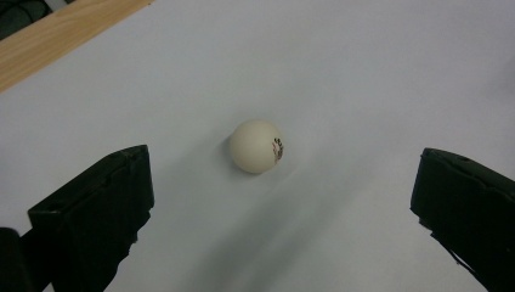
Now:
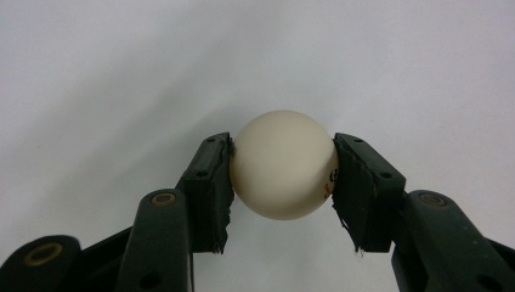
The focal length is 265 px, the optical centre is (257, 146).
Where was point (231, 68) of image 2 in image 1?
[234, 99]
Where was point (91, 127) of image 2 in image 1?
[138, 134]
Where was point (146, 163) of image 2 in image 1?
[171, 158]
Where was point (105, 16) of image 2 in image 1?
[157, 72]
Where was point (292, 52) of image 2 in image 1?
[275, 90]
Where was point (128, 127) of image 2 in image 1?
[162, 134]
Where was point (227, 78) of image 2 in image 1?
[231, 105]
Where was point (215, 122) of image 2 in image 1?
[222, 131]
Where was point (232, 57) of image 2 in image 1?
[235, 93]
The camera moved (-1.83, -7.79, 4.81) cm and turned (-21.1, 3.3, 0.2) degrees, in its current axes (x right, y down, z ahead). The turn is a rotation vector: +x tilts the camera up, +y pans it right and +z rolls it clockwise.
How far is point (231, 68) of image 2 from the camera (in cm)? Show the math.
Match in image 1: (234, 99)
Lens distortion: small
With the camera's turn undone = (234, 99) rotated by (21.1, -3.3, -0.2) degrees = (213, -15)
Shift in y = -15 − 68 = -83 px
Pixels from centre = -15 − 146 = -161 px
Depth = (focal length × move down − pixels from centre × move ahead) ÷ shift = (265 × (-7.79) − (-161) × 4.81) ÷ (-83) = (-2064.35 − (-774.41)) ÷ (-83) = -1289.94 ÷ (-83) = 15.5 cm
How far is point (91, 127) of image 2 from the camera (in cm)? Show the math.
Match in image 1: (138, 134)
Lens distortion: small
With the camera's turn undone = (138, 134) rotated by (21.1, -3.3, -0.2) degrees = (107, 28)
Shift in y = 28 − 127 = -99 px
Pixels from centre = 28 − 146 = -118 px
Depth = (focal length × move down − pixels from centre × move ahead) ÷ shift = (265 × (-7.79) − (-118) × 4.81) ÷ (-99) = (-2064.35 − (-567.58)) ÷ (-99) = -1496.77 ÷ (-99) = 15.1 cm
